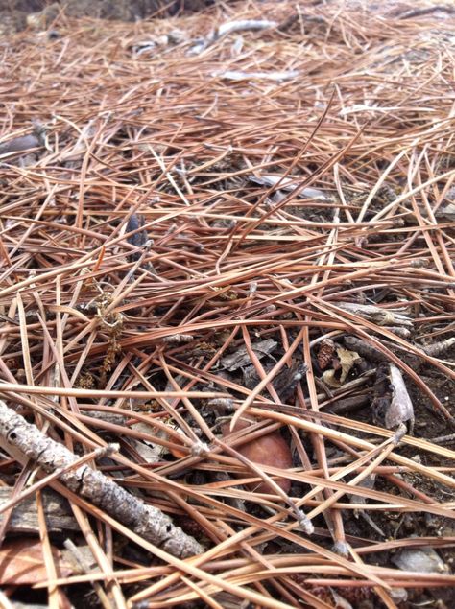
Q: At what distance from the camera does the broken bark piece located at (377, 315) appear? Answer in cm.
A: 33.8 centimetres
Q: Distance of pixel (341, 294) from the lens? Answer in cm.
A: 34.6 centimetres
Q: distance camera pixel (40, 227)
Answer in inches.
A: 15.9 inches
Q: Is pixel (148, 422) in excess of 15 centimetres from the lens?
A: yes
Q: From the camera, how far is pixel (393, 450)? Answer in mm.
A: 295 millimetres
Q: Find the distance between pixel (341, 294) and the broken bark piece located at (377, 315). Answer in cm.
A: 2.1 centimetres
